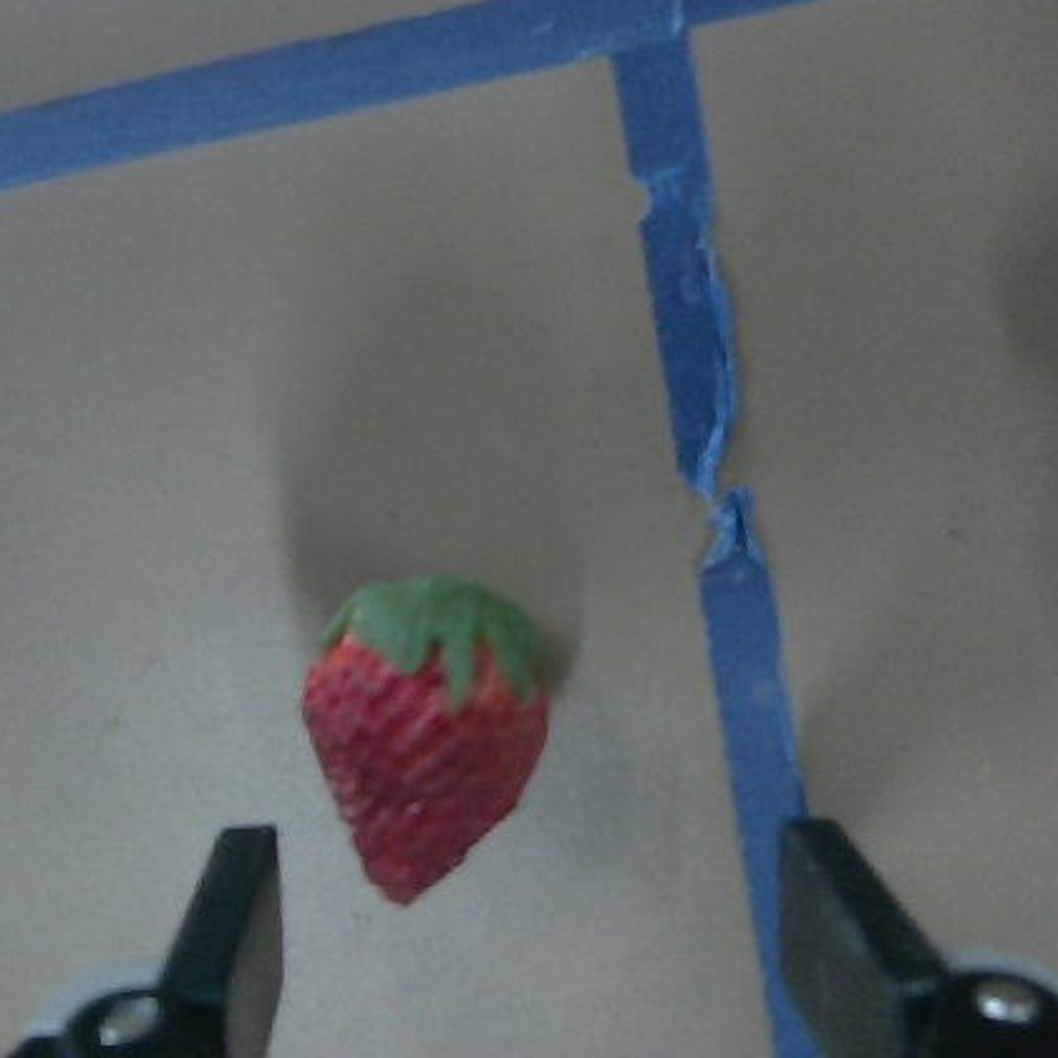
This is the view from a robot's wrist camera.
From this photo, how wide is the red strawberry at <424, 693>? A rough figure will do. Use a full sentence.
To fit around the red strawberry at <424, 693>, the fingers should spread 32 millimetres.
